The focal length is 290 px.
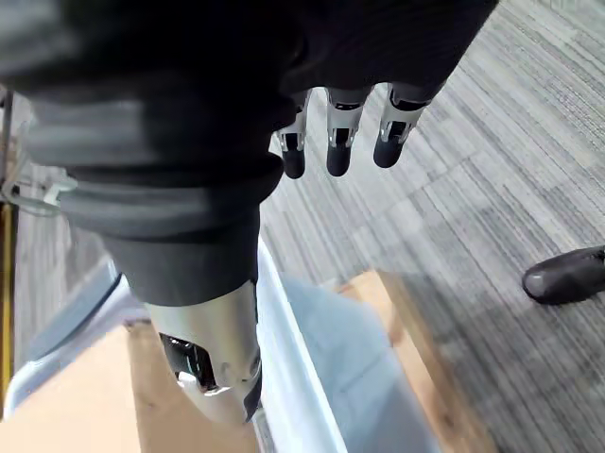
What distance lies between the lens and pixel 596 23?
525mm

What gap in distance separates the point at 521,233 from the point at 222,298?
0.61 metres

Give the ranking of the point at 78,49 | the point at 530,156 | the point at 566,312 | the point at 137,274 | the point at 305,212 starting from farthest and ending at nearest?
the point at 305,212 > the point at 530,156 > the point at 566,312 > the point at 137,274 > the point at 78,49

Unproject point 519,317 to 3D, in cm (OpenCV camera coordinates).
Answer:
(37.9, 13.8, 49.2)

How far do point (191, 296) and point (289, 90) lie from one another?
0.162ft

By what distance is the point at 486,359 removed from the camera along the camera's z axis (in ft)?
1.65

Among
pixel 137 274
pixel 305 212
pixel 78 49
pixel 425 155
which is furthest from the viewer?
pixel 305 212

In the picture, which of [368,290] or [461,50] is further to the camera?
[368,290]

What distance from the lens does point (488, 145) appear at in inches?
22.54

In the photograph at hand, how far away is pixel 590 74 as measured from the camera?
1.693 ft

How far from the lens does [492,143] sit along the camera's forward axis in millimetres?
570

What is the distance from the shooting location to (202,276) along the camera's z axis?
0.205ft

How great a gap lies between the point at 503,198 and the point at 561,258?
13.6 centimetres

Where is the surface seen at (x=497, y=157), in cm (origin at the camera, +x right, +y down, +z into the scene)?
(38.9, -15.4, 56.1)

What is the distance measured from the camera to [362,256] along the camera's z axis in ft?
2.15

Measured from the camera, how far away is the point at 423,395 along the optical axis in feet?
1.38

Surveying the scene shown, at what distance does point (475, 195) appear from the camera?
0.56 m

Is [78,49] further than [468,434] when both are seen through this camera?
No

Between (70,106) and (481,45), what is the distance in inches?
32.43

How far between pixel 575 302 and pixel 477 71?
48.7cm

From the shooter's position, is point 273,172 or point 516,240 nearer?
point 273,172

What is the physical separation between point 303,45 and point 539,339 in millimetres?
613

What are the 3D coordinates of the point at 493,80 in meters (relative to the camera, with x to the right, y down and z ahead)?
(0.406, -0.322, 0.595)
